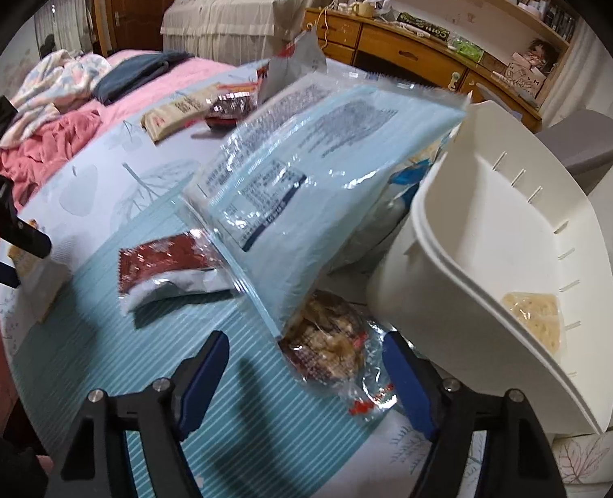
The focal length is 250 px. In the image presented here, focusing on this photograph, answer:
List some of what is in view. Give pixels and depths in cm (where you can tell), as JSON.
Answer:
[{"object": "clear-wrapped brown cake", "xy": [329, 345]}, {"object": "pale snack", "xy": [536, 317]}, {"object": "large light blue bag", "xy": [305, 183], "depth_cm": 11.1}, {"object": "white bin", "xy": [488, 252], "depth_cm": 19.2}, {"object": "wooden desk", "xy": [406, 49]}]

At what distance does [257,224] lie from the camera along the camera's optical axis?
0.375 ft

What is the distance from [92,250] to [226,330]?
5.57 inches

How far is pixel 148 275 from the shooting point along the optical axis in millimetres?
127

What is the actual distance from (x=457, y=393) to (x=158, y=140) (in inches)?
12.30

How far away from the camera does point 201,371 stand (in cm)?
7.6

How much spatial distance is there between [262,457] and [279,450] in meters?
0.011

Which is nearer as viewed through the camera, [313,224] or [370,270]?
[313,224]

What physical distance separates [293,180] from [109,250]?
15.9 cm

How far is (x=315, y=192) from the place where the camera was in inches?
4.26

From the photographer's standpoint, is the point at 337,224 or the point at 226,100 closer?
the point at 337,224

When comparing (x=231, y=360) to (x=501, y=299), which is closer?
(x=231, y=360)

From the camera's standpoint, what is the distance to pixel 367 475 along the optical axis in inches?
3.94

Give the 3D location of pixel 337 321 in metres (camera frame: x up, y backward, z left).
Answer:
(-0.037, -0.121, -0.016)

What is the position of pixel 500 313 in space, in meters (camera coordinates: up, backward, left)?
(-0.023, -0.071, -0.075)

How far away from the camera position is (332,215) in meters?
0.104

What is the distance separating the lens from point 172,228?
0.169 meters

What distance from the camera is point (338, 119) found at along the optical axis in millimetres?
121
